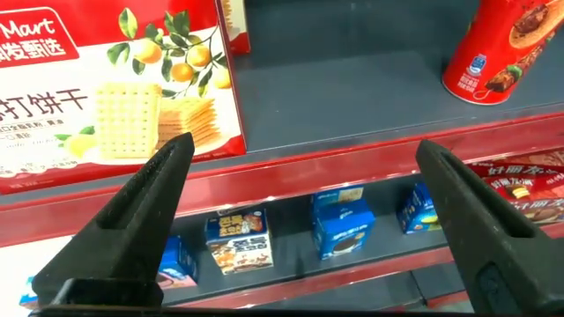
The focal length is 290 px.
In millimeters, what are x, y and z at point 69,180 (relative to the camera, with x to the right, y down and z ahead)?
(-176, 16, 238)

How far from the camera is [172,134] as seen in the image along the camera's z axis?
0.220m

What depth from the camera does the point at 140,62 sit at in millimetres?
172

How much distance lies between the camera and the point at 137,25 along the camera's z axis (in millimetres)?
156

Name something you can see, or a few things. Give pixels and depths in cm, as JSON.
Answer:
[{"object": "red cracker box", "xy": [105, 88], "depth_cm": 18.0}, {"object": "standing can", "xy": [502, 48], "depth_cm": 24.5}]

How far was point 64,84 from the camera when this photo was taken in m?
0.173

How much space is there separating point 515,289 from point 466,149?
0.834 feet

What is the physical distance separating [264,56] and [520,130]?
28.3cm

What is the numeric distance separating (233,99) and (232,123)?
0.077 feet

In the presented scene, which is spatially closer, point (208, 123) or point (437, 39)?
point (208, 123)

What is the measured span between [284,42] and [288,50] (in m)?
0.018

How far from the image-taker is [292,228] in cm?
64.8

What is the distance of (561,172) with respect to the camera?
59.3 cm

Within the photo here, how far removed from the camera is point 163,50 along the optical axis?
0.554ft

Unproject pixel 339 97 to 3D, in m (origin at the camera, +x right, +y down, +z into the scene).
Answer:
(0.061, -0.068, 0.301)

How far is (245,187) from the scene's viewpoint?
10.34 inches

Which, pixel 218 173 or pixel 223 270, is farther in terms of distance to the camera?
pixel 223 270

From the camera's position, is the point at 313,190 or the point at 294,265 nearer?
the point at 313,190
